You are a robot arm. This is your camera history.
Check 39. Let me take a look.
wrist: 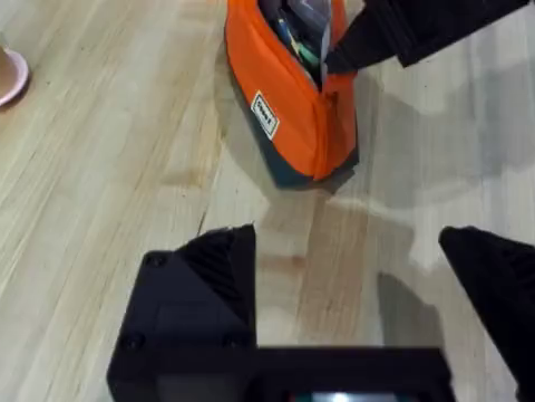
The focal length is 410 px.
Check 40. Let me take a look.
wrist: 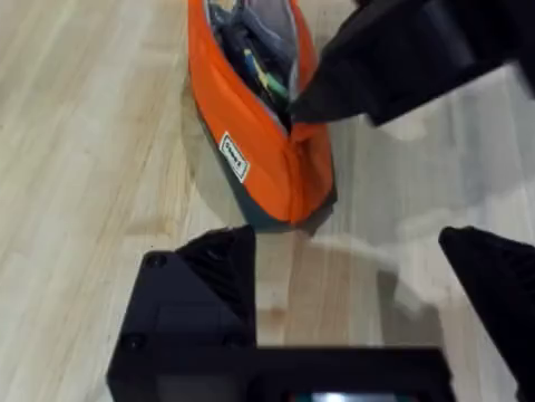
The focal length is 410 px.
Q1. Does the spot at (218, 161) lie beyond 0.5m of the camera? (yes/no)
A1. no

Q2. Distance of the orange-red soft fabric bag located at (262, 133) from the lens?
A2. approximately 0.264m

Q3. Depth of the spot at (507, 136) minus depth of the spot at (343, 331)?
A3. approximately 0.083m

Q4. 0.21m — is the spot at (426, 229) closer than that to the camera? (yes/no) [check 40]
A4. no

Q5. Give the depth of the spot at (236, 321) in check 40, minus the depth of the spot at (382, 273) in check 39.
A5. -0.178m

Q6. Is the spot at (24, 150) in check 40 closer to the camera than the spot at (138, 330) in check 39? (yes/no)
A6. no

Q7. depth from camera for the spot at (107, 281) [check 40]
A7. approximately 0.308m

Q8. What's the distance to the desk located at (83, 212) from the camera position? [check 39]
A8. approximately 0.343m

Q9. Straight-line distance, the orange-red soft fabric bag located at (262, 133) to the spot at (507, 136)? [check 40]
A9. approximately 0.251m

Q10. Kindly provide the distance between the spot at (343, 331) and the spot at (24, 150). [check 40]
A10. approximately 0.317m

